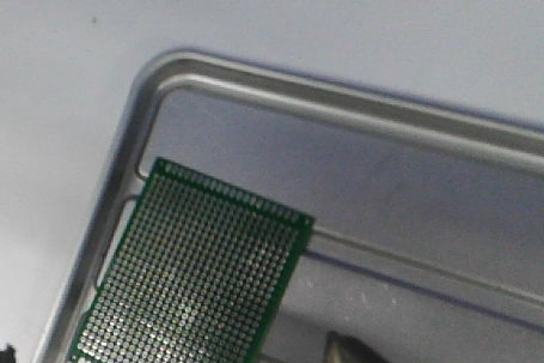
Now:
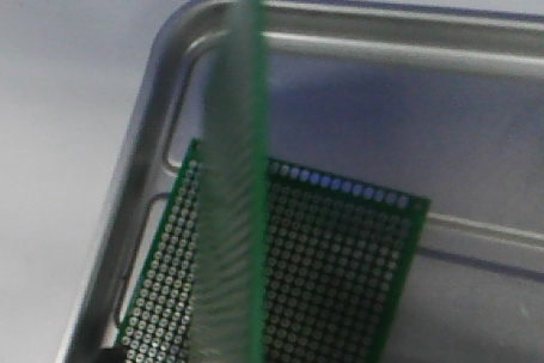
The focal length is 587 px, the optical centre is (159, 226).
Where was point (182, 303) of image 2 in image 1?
[142, 276]
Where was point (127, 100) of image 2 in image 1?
[112, 120]
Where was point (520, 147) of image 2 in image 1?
[377, 186]
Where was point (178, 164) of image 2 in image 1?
[146, 175]
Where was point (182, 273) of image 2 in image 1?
[143, 255]
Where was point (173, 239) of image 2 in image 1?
[139, 230]
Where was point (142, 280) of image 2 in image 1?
[115, 258]
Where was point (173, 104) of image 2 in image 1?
[145, 129]
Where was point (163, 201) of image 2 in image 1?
[133, 201]
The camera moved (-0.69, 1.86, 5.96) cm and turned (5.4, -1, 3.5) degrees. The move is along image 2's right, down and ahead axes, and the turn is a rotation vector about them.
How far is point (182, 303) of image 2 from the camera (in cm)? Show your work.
Match in image 1: (142, 276)
Lens distortion: small
Without the rotation = (142, 276) rotated by (-5.4, 1, -3.5) degrees = (157, 333)
Shift in y = 333 - 303 = 30 px
Pixels from centre = 333 - 226 = 107 px
Depth = (focal length * move down - pixels from centre * move ahead) / shift = (587 * 1.86 - 107 * 5.96) / 30 = (1091.82 - 637.72) / 30 = 454.1 / 30 = 15.1 cm
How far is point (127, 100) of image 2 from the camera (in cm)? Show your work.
Match in image 1: (112, 120)
Lens distortion: small
Without the rotation = (112, 120) rotated by (-5.4, 1, -3.5) degrees = (118, 179)
Shift in y = 179 - 100 = 79 px
Pixels from centre = 179 - 226 = -47 px
Depth = (focal length * move down - pixels from centre * move ahead) / shift = (587 * 1.86 - (-47) * 5.96) / 79 = (1091.82 - (-280.12)) / 79 = 1371.94 / 79 = 17.4 cm
